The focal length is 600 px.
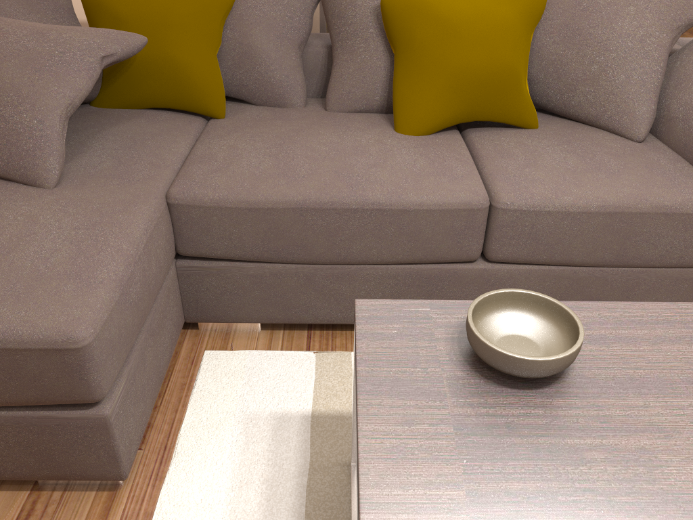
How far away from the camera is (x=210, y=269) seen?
1.95 metres

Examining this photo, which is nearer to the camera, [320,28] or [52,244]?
[52,244]

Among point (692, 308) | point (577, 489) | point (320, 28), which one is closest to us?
point (577, 489)

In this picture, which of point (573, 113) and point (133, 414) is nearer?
point (133, 414)

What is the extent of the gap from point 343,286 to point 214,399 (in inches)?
21.2

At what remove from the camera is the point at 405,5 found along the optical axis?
7.02 ft

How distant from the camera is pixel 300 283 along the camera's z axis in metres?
1.98

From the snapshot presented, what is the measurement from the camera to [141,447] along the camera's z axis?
5.53 feet

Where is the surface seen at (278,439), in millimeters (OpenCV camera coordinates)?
(-194, 510, 1711)

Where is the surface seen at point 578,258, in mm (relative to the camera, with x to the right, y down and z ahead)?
(744, -3, 1920)

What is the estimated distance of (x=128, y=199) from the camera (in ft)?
5.72

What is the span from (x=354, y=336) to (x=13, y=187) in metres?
1.14

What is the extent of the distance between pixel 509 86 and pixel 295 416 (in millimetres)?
1369

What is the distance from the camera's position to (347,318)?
2058mm

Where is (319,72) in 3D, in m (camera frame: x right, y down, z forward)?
(-0.12, -0.81, 2.59)

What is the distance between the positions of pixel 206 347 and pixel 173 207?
509 millimetres

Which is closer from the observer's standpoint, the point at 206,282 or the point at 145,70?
the point at 206,282

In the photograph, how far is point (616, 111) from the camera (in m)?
2.13

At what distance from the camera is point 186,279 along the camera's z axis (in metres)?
1.97

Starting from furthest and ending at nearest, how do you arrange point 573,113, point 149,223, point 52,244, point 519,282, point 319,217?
1. point 573,113
2. point 519,282
3. point 319,217
4. point 149,223
5. point 52,244

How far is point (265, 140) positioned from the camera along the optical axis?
2.10 metres

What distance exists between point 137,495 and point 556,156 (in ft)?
5.41

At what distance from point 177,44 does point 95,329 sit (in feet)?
4.46
